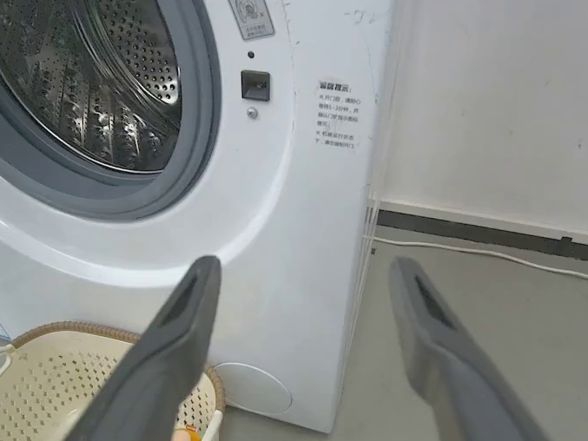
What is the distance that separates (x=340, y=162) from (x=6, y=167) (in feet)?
1.258

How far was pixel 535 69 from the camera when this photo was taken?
2.408ft

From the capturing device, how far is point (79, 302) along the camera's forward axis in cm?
54.4

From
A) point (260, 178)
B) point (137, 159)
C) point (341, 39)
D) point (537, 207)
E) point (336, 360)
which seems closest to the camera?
point (341, 39)

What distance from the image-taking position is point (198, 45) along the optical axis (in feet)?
1.078

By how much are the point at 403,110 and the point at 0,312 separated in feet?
2.519

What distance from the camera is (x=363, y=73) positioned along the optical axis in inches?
11.37

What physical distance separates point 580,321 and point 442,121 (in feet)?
1.486

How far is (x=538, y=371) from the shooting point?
68.4cm

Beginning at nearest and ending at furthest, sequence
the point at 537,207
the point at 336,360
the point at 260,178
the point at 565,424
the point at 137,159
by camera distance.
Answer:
the point at 260,178
the point at 336,360
the point at 137,159
the point at 565,424
the point at 537,207

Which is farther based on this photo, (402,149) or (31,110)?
(402,149)

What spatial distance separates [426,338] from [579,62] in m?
0.821

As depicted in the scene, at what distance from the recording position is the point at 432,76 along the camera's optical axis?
2.588 ft

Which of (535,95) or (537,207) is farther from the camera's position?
(537,207)

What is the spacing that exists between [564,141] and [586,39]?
17.4cm

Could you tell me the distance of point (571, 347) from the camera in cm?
72.1

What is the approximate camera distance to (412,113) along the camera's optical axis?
0.835 meters

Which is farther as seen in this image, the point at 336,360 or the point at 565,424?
the point at 565,424

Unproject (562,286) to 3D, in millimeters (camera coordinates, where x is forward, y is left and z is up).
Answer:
(838, -537, -132)

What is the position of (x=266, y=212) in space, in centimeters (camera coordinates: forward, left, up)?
(37.8, 2.5, 0.8)

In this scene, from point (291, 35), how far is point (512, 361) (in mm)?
656

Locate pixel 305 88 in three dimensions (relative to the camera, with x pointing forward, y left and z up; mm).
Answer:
(305, -8, 93)

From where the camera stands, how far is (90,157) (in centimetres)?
54.5
